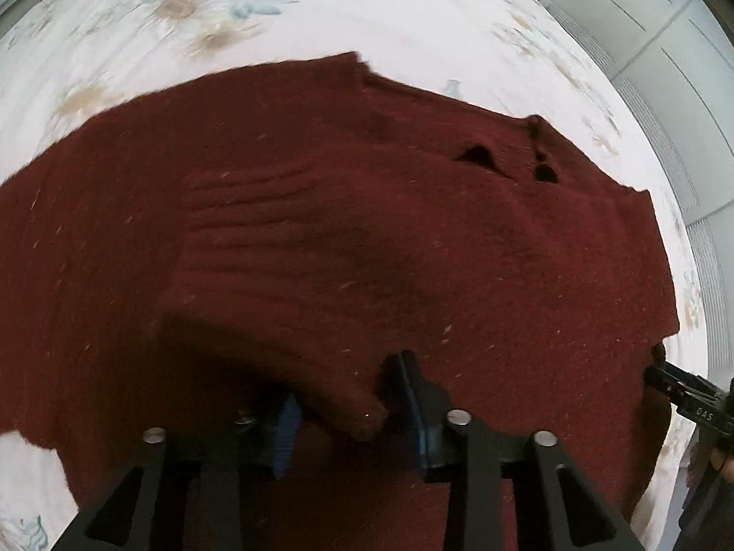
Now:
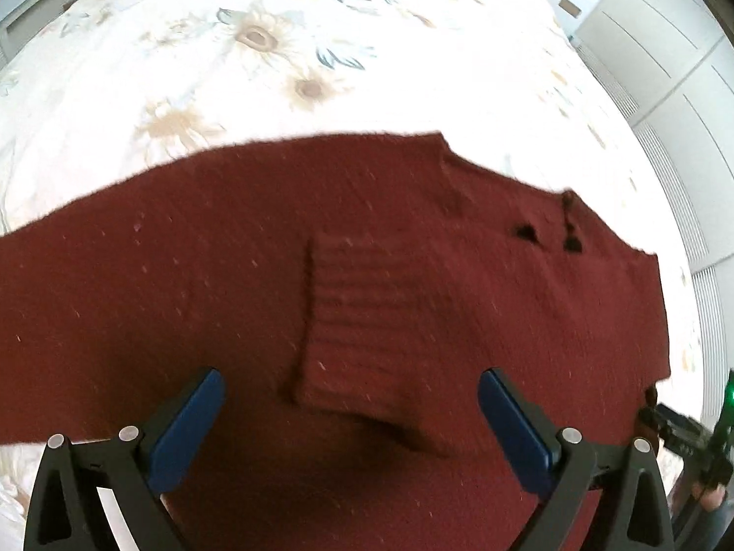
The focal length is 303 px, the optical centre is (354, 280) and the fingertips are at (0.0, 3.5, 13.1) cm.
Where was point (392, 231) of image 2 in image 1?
[287, 160]
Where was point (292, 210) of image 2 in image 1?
[174, 156]
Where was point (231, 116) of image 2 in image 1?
[133, 81]
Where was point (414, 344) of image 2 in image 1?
[317, 294]
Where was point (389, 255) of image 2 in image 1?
[276, 185]
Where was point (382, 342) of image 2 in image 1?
[271, 291]
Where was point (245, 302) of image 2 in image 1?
[119, 264]
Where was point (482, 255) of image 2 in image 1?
[414, 181]
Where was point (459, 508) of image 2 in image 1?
[414, 519]
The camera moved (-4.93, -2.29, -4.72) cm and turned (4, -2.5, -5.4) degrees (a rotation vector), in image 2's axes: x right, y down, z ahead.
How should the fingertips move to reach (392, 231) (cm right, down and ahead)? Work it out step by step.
In image 1: (287, 160)
Lens distortion: small
Without the rotation = (287, 160) rotated by (-4, 2.5, 5.4) degrees = (312, 180)
Parallax in x = 312 - 392 = -80 px
Pixels from centre = 312 - 354 = -42 px
Depth = (focal length × move right - pixels from centre × move ahead) / parallax = (303 × (-4.93) - (-42) × (-4.72)) / (-80) = (-1493.79 - 198.24) / (-80) = -1692.03 / (-80) = 21.2 cm
Right of the camera = (x - centre x) × depth / focal length = (392 - 354) × 21.2 / 303 = 2.7 cm
Down from the camera = (y - centre y) × depth / focal length = (231 - 280) × 21.2 / 303 = -3.4 cm
From the fingertips = (right, down, depth) - fingertips = (2.7, -3.4, 21.2) - (0.0, 3.5, 13.1) = (2.7, -6.9, 8.1) cm
Between the fingers? no
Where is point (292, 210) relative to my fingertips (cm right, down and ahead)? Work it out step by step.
In image 1: (174, 156)
Lens distortion: too large to triangulate
Depth ≈ 19.4 cm
Right of the camera = (x - centre x) × depth / focal length = (292 - 354) × 19.4 / 303 = -4.0 cm
Down from the camera = (y - centre y) × depth / focal length = (210 - 280) × 19.4 / 303 = -4.5 cm
From the fingertips = (right, down, depth) - fingertips = (-4.0, -4.5, 19.4) - (0.0, 3.5, 13.1) = (-4.0, -8.0, 6.3) cm
Between the fingers? no
